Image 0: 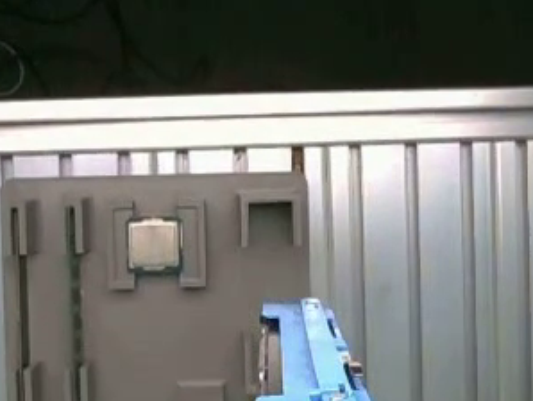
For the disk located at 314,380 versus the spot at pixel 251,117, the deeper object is the spot at pixel 251,117.
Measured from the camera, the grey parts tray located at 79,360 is 474 millimeters away.
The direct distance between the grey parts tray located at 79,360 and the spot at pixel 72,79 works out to 921 millimeters.
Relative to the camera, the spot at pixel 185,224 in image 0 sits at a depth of 473 millimeters.
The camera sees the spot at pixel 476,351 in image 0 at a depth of 504 millimeters.
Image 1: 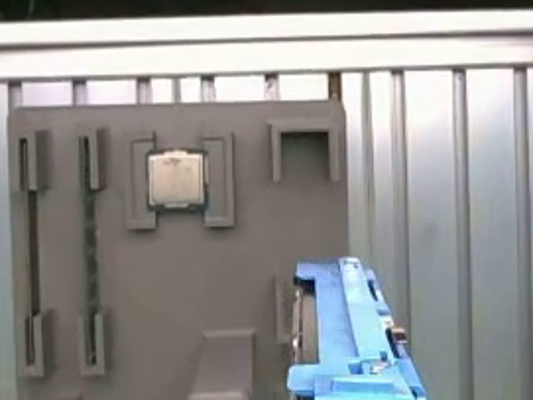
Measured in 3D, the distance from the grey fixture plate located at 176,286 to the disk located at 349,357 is 333 millimeters.
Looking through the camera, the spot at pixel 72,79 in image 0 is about 1302 millimeters away.
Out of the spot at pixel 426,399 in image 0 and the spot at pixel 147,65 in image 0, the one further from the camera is the spot at pixel 147,65 in image 0.
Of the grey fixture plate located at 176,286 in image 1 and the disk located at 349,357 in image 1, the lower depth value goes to the disk.
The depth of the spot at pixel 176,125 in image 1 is 478 millimeters.
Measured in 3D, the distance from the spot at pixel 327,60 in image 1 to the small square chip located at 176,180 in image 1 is 121 millimeters.
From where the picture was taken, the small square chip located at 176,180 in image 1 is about 473 millimeters away.
